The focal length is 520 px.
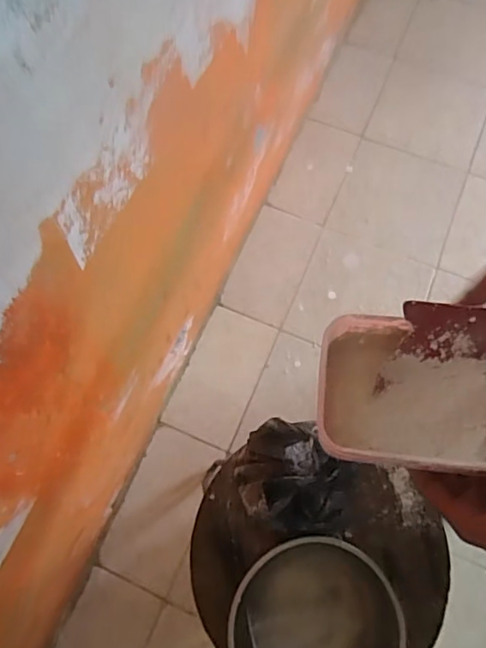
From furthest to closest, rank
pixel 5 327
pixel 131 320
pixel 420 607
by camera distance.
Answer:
pixel 131 320 → pixel 420 607 → pixel 5 327

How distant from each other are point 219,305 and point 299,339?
210 millimetres

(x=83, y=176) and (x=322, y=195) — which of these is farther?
(x=322, y=195)

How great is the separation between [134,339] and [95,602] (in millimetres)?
613

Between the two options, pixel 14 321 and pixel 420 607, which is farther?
pixel 420 607

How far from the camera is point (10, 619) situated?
0.808 metres

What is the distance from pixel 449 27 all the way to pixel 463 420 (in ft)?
5.213

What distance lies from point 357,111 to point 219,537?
4.004 feet

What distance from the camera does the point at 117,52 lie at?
1.364ft

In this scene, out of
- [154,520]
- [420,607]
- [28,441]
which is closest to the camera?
[28,441]

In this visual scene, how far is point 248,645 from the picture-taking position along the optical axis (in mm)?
615

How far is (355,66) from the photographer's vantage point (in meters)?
1.490

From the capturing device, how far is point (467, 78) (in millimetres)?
1475

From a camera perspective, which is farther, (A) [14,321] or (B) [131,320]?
(B) [131,320]

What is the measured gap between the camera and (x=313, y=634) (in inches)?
24.74

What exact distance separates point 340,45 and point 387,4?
24.5cm

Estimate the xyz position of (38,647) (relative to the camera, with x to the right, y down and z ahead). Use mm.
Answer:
(-382, 598, 1044)

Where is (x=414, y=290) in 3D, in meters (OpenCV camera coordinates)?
(0.445, -0.094, 1.323)

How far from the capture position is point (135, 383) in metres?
0.878

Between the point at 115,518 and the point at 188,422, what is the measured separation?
24.2 cm

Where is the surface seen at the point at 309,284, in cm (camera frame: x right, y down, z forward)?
(16.7, -10.5, 127.5)

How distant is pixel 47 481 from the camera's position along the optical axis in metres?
0.684

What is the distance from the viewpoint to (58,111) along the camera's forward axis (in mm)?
381
